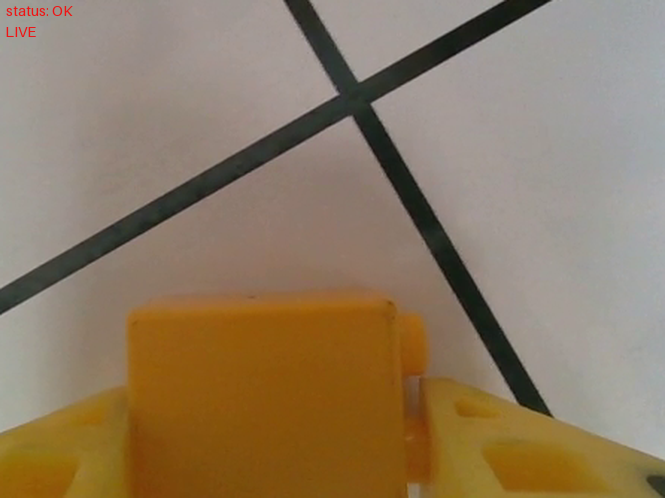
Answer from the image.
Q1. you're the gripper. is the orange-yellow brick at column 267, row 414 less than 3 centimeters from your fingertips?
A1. Yes

